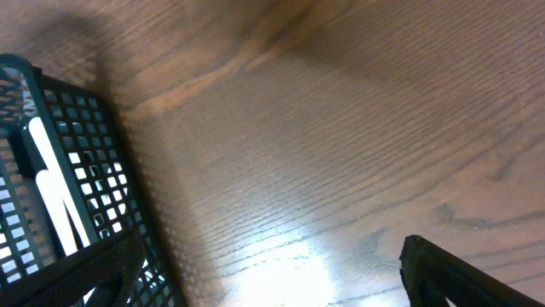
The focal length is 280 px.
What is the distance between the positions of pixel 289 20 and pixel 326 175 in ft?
0.45

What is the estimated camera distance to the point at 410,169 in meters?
0.23

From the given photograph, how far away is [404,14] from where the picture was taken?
8.85 inches

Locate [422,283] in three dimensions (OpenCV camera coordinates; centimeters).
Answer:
(4.7, 4.0, 8.3)

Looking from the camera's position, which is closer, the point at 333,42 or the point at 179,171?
the point at 333,42

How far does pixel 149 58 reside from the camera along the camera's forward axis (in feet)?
0.84

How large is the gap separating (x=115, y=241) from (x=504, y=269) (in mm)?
295

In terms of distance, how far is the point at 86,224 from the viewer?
190mm

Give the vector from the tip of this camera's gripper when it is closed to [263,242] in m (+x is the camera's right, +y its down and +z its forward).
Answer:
(-0.006, 0.049, 0.163)

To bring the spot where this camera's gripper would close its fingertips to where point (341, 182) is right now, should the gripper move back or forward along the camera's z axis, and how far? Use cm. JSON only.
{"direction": "forward", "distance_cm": 14.8}

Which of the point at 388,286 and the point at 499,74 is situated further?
the point at 388,286

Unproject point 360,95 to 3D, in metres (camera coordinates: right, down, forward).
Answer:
(0.077, -0.049, 0.235)

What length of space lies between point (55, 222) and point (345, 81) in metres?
0.31

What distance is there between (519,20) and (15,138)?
0.46 metres

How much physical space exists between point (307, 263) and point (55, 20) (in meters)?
0.34

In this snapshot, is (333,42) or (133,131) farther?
(133,131)

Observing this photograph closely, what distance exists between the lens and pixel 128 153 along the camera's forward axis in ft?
0.88

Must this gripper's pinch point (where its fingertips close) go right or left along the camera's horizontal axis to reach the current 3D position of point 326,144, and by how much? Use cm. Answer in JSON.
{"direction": "right", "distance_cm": 5.0}

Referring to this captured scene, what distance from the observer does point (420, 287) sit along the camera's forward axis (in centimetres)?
8.5

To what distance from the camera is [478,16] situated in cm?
21.8

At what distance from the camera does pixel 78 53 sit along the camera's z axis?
0.874 feet

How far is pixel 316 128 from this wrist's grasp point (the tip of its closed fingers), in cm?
16.3

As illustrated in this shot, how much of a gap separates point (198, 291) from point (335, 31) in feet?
0.90

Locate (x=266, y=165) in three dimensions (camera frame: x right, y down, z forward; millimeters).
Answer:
(-3, 12, 251)

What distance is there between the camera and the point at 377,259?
0.803 feet
